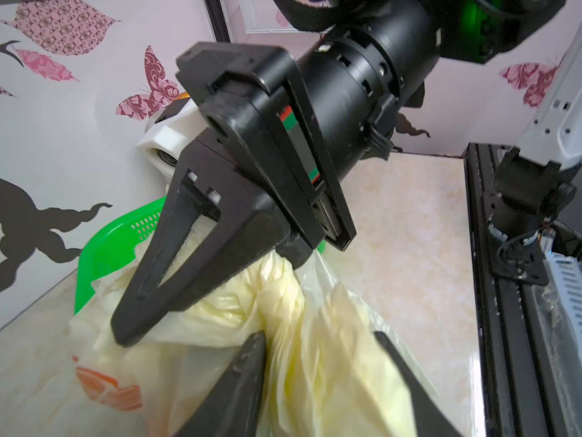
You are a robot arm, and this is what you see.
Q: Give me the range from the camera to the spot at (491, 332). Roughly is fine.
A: Depth: 30 cm.
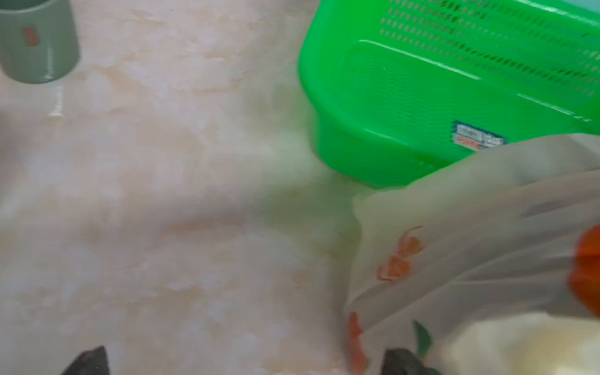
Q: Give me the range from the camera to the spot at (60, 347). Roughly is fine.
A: Depth: 26 cm.
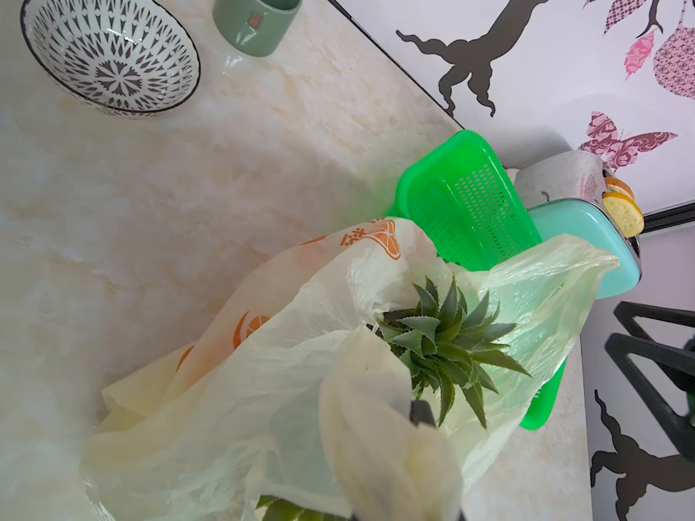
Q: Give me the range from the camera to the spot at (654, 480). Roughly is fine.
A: Depth: 63 cm.
